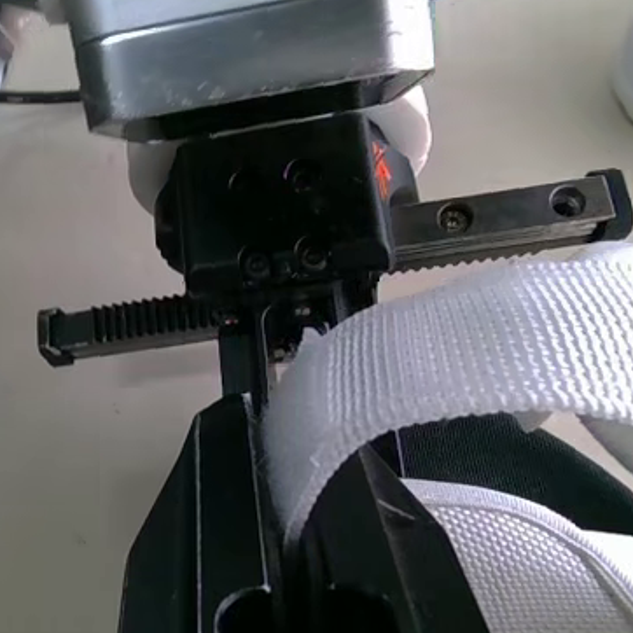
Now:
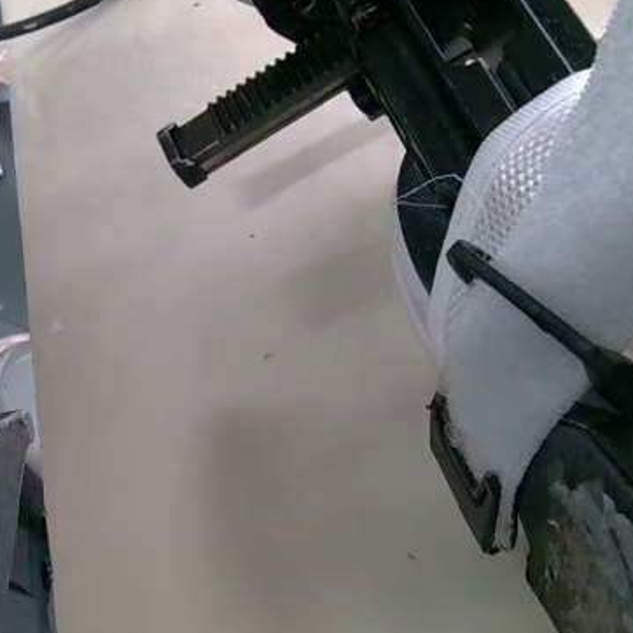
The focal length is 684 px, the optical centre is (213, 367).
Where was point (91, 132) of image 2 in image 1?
[28, 226]
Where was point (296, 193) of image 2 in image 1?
[166, 387]
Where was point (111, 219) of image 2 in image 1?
[3, 326]
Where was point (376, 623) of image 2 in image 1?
out of view
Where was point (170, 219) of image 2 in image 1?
hidden
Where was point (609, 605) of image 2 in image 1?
on the gripper
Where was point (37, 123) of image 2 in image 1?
out of view
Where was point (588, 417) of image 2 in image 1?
on the gripper
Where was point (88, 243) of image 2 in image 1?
out of view
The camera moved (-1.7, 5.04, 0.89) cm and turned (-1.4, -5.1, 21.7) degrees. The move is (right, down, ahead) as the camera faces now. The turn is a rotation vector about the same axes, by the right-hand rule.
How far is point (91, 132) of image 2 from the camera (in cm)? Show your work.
In image 1: (28, 226)
Lens distortion: small
Corrected for the turn = (28, 226) rotated by (1.4, 5.1, -21.7) degrees = (49, 278)
Disparity in y = 278 − 132 = 146 px
Pixels from centre = 278 − 367 = -89 px
Depth = (focal length × move down − pixels from centre × move ahead) / disparity = (684 × 5.04 − (-89) × 0.89) / 146 = (3447.36 − (-79.21)) / 146 = 3526.57 / 146 = 24.2 cm
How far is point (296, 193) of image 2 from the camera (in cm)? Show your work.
In image 1: (166, 387)
Lens distortion: small
Corrected for the turn = (166, 387) rotated by (1.4, 5.1, -21.7) degrees = (233, 375)
Disparity in y = 375 − 193 = 182 px
Pixels from centre = 375 − 367 = 8 px
Depth = (focal length × move down − pixels from centre × move ahead) / disparity = (684 × 5.04 − 8 × 0.89) / 182 = (3447.36 − 7.12) / 182 = 3440.24 / 182 = 18.9 cm
